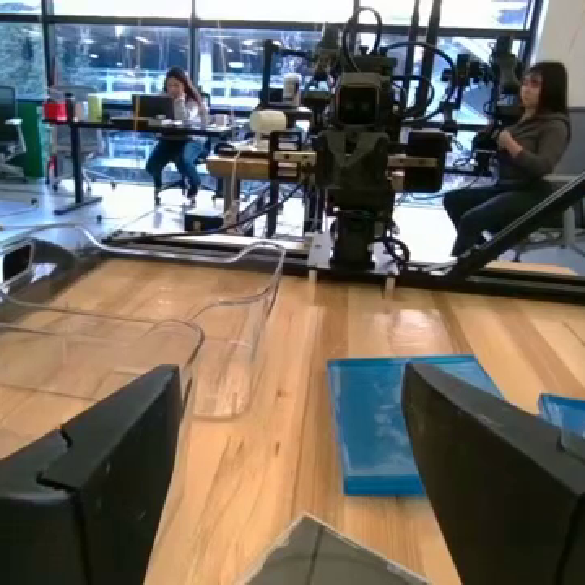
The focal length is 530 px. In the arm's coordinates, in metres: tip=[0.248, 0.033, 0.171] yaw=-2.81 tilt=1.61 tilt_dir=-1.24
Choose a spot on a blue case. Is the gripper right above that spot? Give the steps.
Blue case: at (379, 468)
Where the gripper would land: below the picture
Gap right in the picture ≈ 0.087 m
Gap up in the picture ≈ 0.203 m
Picture right, in the arm's axes = (cos(yaw), sin(yaw)) = (cos(-2.81), sin(-2.81)) = (-0.946, -0.326)
Picture up, in the arm's axes = (-sin(yaw), cos(yaw)) = (0.326, -0.946)
Move = gap right * picture right + gap up * picture up = 0.087 * (-0.946, -0.326) + 0.203 * (0.326, -0.946) = (-0.016, -0.220) m
Target = tip + move = (0.248, 0.033) + (-0.016, -0.220) = (0.232, -0.187) m
Distance to move = sqrt((-0.016)^2 + (-0.220)^2) = 0.221 m
Lined up (within 0.02 m)? 0.221 >= 0.02, so no
